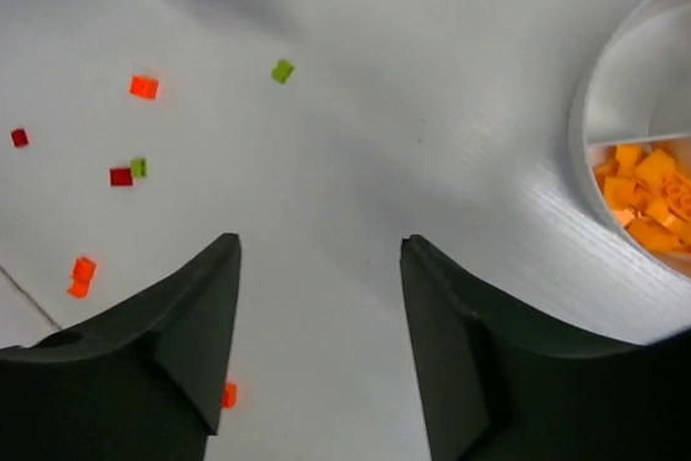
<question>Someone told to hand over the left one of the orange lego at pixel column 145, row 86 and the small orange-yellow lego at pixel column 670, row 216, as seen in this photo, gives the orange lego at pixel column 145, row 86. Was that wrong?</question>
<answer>no</answer>
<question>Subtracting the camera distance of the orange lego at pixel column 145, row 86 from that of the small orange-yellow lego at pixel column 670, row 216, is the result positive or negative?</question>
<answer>negative</answer>
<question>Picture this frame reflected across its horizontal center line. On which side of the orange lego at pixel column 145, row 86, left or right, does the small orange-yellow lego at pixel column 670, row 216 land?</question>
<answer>right</answer>
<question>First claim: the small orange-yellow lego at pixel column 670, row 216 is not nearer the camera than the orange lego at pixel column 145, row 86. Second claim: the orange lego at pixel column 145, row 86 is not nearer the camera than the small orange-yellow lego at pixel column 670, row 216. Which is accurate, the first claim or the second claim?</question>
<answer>the second claim</answer>
